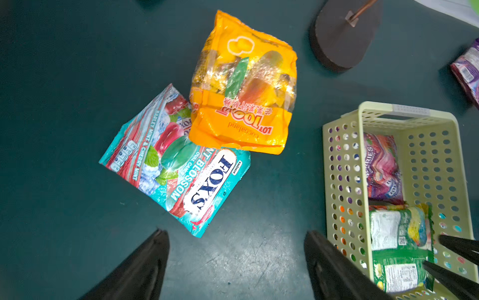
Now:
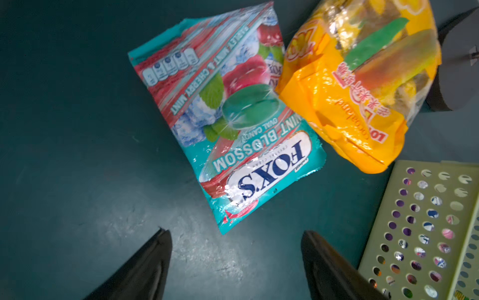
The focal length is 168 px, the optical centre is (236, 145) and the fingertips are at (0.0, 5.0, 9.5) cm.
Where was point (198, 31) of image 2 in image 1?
[131, 128]
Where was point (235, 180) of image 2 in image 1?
[188, 200]
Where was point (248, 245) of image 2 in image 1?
[222, 237]
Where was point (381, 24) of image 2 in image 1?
[235, 67]
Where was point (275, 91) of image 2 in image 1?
[189, 137]
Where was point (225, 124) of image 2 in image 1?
[166, 171]
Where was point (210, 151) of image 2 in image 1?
[166, 190]
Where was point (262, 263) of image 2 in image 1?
[240, 245]
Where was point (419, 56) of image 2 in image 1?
[272, 68]
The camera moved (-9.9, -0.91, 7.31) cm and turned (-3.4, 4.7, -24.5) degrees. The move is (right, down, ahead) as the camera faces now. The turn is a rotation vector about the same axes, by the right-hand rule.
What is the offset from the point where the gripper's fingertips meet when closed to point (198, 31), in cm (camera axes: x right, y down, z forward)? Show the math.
In image 1: (131, 128)
Lens distortion: small
Without the rotation = (131, 128) rotated by (3.4, -4.7, 24.5) degrees = (130, 69)
Parallax in x = 130 - 198 = -68 px
Pixels from centre = 130 - 236 = -106 px
Depth = (focal length * move right - pixels from centre * move ahead) / parallax = (168 * (-9.9) - (-106) * 7.31) / (-68) = (-1663.2 - (-774.86)) / (-68) = -888.34 / (-68) = 13.1 cm
Right of the camera ≈ -3.0 cm
Down from the camera ≈ -8.3 cm
Offset = (right, down, depth) - fingertips = (-3.0, -8.3, 13.1) - (0.0, 5.0, 9.5) = (-3.0, -13.3, 3.6) cm
Would closing now pinch that exact spot? no
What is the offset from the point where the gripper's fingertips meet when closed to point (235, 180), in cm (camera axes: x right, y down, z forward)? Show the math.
In image 1: (188, 200)
Lens distortion: small
Without the rotation = (188, 200) rotated by (3.4, -4.7, 24.5) degrees = (157, 163)
Parallax in x = 157 - 235 = -78 px
Pixels from centre = 157 - 236 = -79 px
Depth = (focal length * move right - pixels from centre * move ahead) / parallax = (168 * (-9.9) - (-79) * 7.31) / (-78) = (-1663.2 - (-577.49)) / (-78) = -1085.71 / (-78) = 13.9 cm
Right of the camera ≈ -0.1 cm
Down from the camera ≈ 2.7 cm
Offset = (right, down, depth) - fingertips = (-0.1, 2.7, 13.9) - (0.0, 5.0, 9.5) = (-0.1, -2.3, 4.4) cm
Would closing now pinch that exact spot? no
